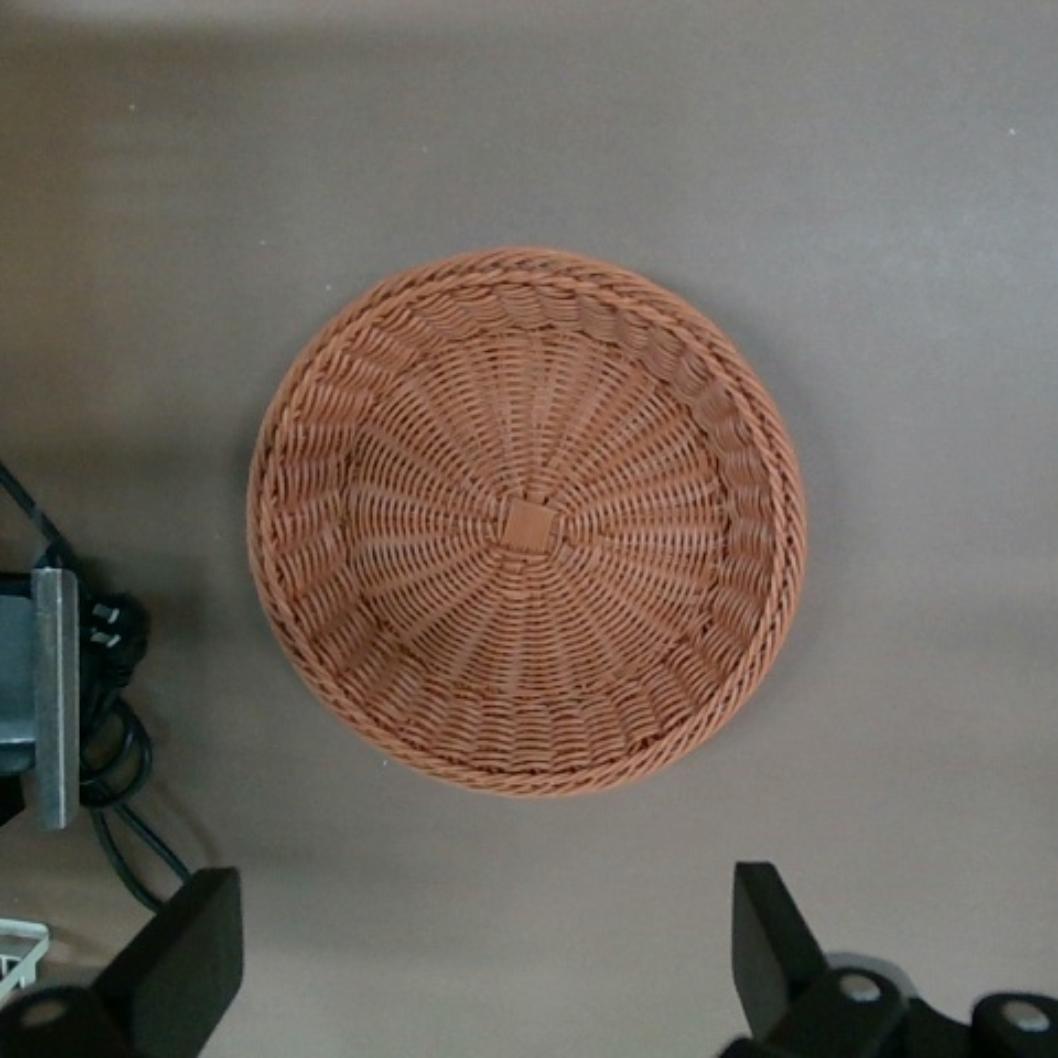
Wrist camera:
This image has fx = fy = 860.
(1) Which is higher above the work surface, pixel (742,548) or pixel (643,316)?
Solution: Pixel (643,316).
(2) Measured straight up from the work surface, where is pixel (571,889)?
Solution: 0.0 cm.
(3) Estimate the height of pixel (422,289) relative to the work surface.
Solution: 4.9 cm.
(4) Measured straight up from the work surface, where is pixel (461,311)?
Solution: 3.1 cm.
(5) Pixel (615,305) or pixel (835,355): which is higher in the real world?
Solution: Pixel (615,305).
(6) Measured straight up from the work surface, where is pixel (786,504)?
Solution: 5.3 cm.
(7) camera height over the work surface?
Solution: 48.1 cm.
